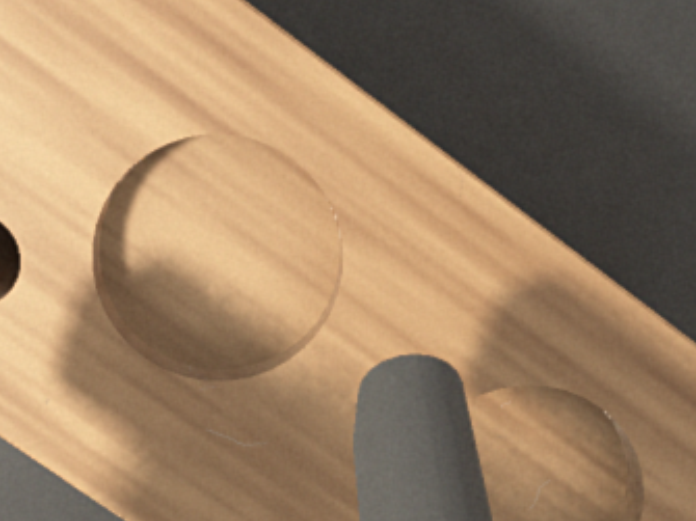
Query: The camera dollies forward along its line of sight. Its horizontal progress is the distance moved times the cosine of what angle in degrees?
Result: 80 deg
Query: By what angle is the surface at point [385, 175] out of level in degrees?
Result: 0 deg
